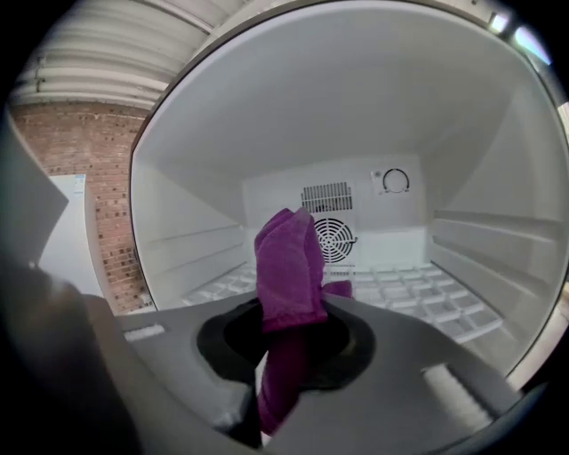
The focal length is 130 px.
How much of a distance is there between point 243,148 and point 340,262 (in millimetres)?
229

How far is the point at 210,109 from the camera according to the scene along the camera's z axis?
0.074 m

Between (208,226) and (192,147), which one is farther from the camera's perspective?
(208,226)

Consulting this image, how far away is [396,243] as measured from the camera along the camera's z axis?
187mm

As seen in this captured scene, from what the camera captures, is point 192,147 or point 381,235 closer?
point 192,147

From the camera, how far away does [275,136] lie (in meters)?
0.126

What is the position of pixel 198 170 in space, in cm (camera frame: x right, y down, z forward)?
(-13.0, -8.1, 17.1)

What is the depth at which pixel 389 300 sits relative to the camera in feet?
0.364

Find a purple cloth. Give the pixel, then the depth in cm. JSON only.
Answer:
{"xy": [289, 275], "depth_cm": 8.5}

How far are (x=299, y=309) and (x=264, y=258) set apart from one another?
41 millimetres

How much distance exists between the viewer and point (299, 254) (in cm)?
9.2

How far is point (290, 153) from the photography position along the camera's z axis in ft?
0.564

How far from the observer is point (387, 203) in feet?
0.613

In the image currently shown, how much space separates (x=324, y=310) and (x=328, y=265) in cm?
16.5

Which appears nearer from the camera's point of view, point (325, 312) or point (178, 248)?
point (325, 312)

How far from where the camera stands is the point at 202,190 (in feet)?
0.632

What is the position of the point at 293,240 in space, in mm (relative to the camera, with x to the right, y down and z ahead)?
(5, 11, 97)

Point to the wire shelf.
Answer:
(428, 289)

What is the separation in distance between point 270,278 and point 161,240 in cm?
15.7
